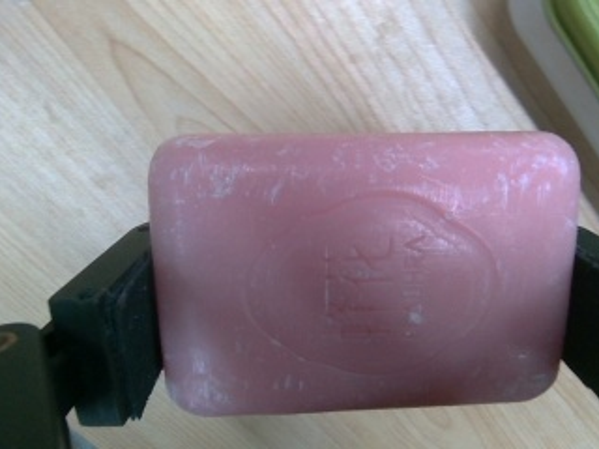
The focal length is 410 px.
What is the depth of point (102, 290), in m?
0.061
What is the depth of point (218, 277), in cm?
6.6
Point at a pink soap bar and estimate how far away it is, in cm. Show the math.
Position in the image: (364, 253)
Edge pixels: (156, 275), (570, 272)
Span in the image = √((570 - 156)² + (275 - 272)²) = 414 px
Physical span ≈ 7.1 cm
Depth = focal length × physical span / span in the image = 410 × 7.1 / 414 = 7.0 cm
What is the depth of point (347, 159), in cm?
6.3
